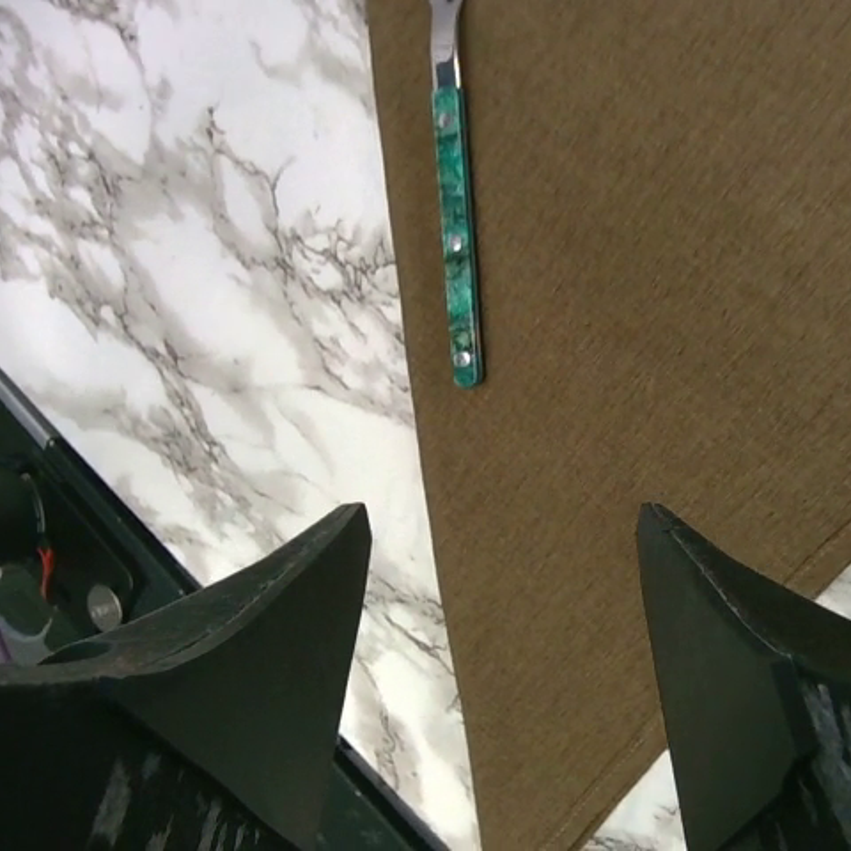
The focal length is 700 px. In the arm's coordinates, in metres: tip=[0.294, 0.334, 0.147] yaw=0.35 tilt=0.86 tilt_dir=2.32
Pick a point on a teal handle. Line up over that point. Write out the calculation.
Teal handle: at (456, 199)
Going straight down, the gripper lands at: (652, 450)
Offset right in the picture ~ -0.074 m
Offset up in the picture ~ 0.097 m
Picture right, in the arm's axes = (cos(yaw), sin(yaw)) = (cos(0.35), sin(0.35)) = (0.939, 0.343)
Picture up, in the arm's axes = (-sin(yaw), cos(yaw)) = (-0.343, 0.939)
Move = offset right * picture right + offset up * picture up = -0.074 * (0.939, 0.343) + 0.097 * (-0.343, 0.939) = (-0.103, 0.066) m
Goal = tip + move = (0.294, 0.334) + (-0.103, 0.066) = (0.191, 0.400) m
Distance to move = sqrt((-0.103)**2 + 0.066**2) = 0.122 m
Already lined up (within 0.02 m)? 0.122 >= 0.02, so no
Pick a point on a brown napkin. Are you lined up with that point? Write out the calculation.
Brown napkin: at (786, 231)
Going straight down, the gripper lands at: (652, 450)
Offset right in the picture ~ 0.047 m
Offset up in the picture ~ 0.076 m
Picture right, in the arm's axes = (cos(yaw), sin(yaw)) = (cos(0.35), sin(0.35)) = (0.939, 0.343)
Picture up, in the arm's axes = (-sin(yaw), cos(yaw)) = (-0.343, 0.939)
Move = offset right * picture right + offset up * picture up = 0.047 * (0.939, 0.343) + 0.076 * (-0.343, 0.939) = (0.018, 0.087) m
Goal = tip + move = (0.294, 0.334) + (0.018, 0.087) = (0.312, 0.421) m
Distance to move = sqrt(0.018**2 + 0.087**2) = 0.089 m
Lined up (within 0.02 m)? 0.089 >= 0.02, so no
